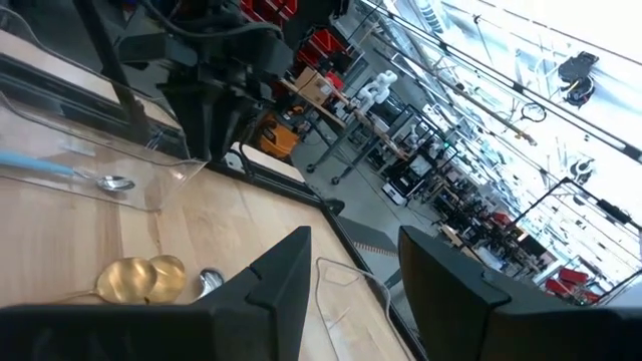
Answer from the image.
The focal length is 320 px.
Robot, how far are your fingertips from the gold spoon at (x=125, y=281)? 301 mm
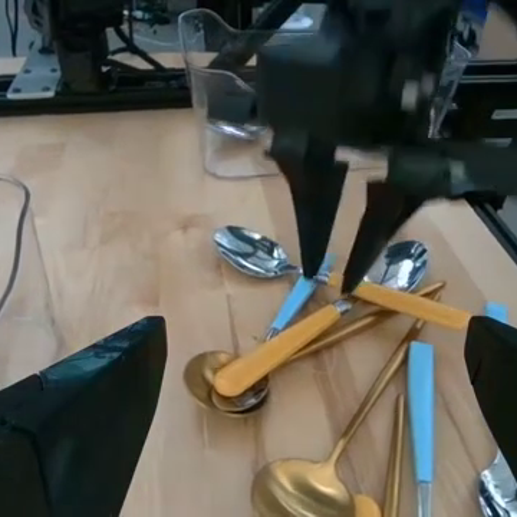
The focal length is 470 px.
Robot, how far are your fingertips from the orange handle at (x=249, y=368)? 165 mm
